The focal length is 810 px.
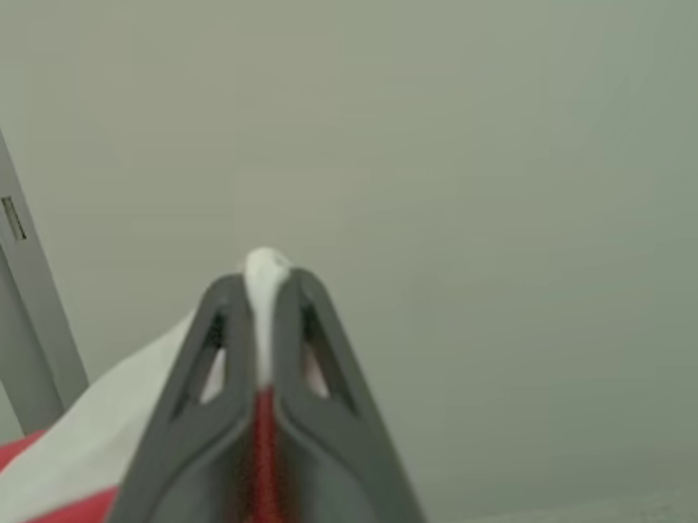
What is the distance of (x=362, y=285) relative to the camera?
621mm

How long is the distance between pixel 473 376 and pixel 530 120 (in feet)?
0.668

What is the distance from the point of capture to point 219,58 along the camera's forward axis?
55.4 cm

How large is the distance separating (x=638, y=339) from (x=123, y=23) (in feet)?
1.457

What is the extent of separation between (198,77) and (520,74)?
0.220 meters

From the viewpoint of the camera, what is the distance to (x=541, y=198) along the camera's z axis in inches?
23.63

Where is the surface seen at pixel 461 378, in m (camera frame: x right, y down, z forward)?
(0.087, 0.091, 0.654)

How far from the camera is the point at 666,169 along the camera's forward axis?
0.596m

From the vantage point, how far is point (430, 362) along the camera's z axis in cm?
64.8

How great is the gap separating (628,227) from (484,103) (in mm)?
140

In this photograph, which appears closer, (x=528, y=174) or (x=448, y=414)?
(x=528, y=174)

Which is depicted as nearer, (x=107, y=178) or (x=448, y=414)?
(x=107, y=178)

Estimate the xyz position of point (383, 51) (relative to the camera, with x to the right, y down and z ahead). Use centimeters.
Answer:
(2.3, -14.3, 55.7)

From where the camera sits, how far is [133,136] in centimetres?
57.2

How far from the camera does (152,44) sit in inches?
21.61

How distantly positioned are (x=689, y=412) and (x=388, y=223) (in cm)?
28.2

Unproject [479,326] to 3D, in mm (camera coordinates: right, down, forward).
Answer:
(98, 49, 637)

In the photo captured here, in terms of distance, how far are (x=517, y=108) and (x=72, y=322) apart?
0.372 m

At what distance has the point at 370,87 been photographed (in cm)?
56.6

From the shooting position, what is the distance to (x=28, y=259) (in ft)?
1.992
